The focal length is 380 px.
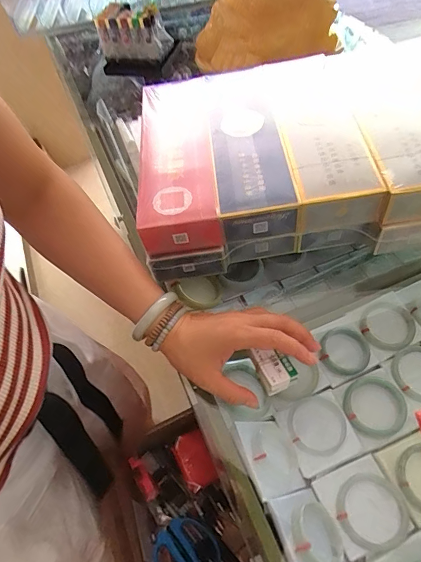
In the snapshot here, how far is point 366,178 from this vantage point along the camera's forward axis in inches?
16.33

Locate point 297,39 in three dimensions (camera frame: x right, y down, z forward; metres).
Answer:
(0.149, -0.413, 0.653)

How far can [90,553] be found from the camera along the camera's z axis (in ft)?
1.664

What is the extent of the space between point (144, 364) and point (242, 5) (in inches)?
37.81

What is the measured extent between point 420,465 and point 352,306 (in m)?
0.208

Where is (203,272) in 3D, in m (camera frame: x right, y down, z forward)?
(-0.008, -0.011, 0.473)

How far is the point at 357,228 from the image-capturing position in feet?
1.453

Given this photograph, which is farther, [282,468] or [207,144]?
[207,144]

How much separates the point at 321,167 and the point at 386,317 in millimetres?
233

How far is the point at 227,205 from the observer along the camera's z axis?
413mm

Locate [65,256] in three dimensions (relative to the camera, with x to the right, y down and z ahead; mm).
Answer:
(-152, -26, 397)

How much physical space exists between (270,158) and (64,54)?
2.650ft

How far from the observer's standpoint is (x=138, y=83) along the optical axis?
0.816 m

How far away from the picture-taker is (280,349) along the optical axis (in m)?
0.368

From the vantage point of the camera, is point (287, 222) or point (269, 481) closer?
point (269, 481)

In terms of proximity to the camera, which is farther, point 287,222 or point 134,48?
point 134,48

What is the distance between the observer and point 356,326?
51.6 centimetres

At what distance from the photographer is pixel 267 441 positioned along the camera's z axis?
0.422m

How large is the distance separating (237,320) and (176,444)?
0.355m

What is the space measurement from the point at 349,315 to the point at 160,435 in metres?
0.388

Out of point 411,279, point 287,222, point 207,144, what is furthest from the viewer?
point 411,279

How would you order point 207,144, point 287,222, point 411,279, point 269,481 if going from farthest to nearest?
point 411,279 > point 207,144 > point 287,222 > point 269,481

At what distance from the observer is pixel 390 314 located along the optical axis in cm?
52.5
